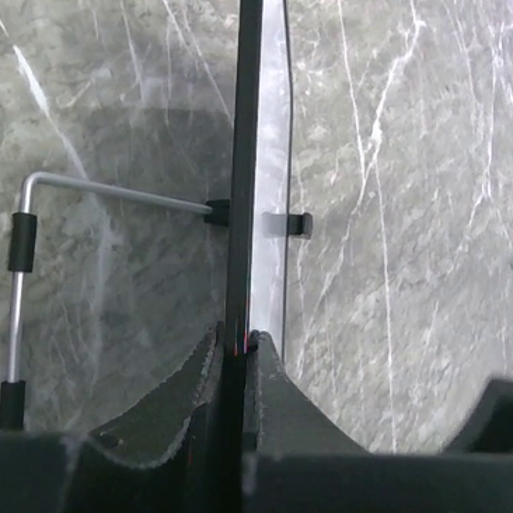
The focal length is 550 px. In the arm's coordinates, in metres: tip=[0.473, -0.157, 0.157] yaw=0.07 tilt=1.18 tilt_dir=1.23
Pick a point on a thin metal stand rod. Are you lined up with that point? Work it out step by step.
Thin metal stand rod: pixel (16, 321)
Spot straight below the gripper: (36, 341)
Error right in the picture ≈ -0.009 m
Error up in the picture ≈ 0.009 m
Picture right, in the arm's axes = (cos(yaw), sin(yaw)) = (cos(0.07), sin(0.07)) = (0.998, 0.070)
Picture up, in the arm's axes = (-sin(yaw), cos(yaw)) = (-0.070, 0.998)
Move = error right * picture right + error up * picture up = -0.009 * (0.998, 0.070) + 0.009 * (-0.070, 0.998) = (-0.010, 0.008) m
Goal = tip + move = (0.473, -0.157) + (-0.010, 0.008) = (0.463, -0.149) m
Distance to move = sqrt((-0.010)^2 + 0.008^2) = 0.013 m
Lined up (within 0.02 m)? 0.013 < 0.02, so yes
